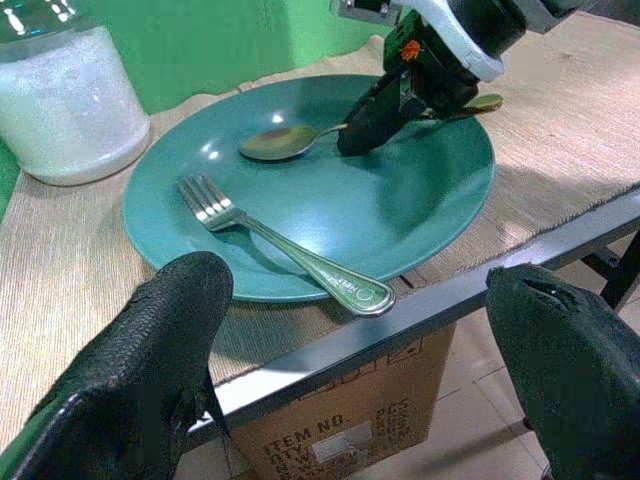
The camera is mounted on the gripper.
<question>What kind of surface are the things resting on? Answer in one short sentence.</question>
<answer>They are on a table covered with a beige woven cloth.</answer>
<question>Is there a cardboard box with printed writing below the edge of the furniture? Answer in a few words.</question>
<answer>Yes, there is one.</answer>
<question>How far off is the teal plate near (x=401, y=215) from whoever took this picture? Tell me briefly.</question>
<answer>The distance from the camera to the teal plate near (x=401, y=215) is 25.2 cm.</answer>
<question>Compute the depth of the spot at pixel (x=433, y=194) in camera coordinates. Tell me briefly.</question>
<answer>Seen from the camera, the spot at pixel (x=433, y=194) lies at a depth of 25.0 cm.</answer>
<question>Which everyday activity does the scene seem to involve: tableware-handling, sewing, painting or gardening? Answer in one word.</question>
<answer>Tableware-handling</answer>
